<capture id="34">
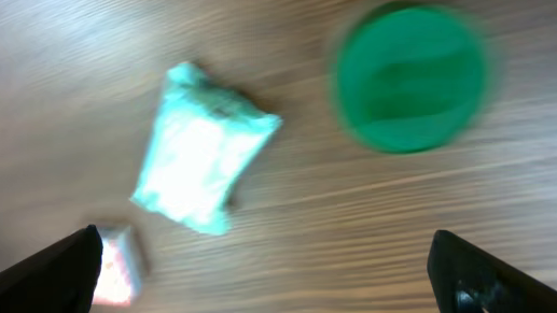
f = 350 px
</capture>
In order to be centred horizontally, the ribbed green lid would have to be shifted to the left.
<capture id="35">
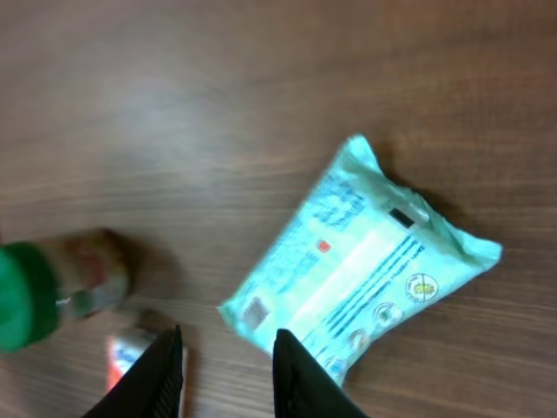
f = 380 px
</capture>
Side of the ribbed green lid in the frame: left.
